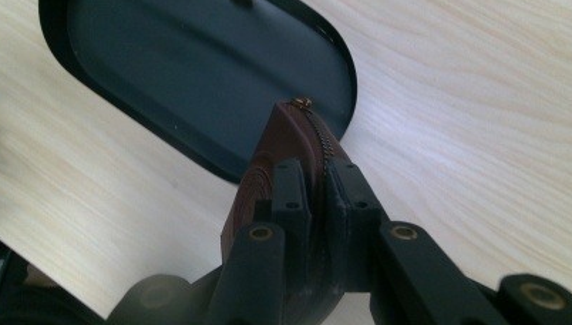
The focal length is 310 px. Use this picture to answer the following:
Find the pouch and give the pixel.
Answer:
[288,141]

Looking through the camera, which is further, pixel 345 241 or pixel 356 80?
pixel 356 80

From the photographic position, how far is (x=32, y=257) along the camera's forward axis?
309 mm

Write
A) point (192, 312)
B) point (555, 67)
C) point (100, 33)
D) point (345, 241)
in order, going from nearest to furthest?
1. point (192, 312)
2. point (345, 241)
3. point (555, 67)
4. point (100, 33)

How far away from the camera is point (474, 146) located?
0.252 m

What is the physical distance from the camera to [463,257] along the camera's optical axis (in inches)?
10.05

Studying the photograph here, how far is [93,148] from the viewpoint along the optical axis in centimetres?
29.7

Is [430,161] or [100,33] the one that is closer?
[430,161]

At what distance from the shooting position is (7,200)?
12.27 inches

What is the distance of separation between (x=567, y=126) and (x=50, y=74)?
460 mm

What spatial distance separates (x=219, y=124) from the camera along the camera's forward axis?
0.910ft

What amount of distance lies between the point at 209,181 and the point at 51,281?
0.279m

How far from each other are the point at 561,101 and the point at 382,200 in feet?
0.520

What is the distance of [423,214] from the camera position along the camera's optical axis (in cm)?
25.9

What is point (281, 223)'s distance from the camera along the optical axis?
7.9 cm

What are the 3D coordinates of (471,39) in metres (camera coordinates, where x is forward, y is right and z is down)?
(0.250, 0.151, -0.100)

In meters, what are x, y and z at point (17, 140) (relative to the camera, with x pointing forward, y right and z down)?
(0.309, -0.270, -0.022)

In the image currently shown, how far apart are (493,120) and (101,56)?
1.157ft
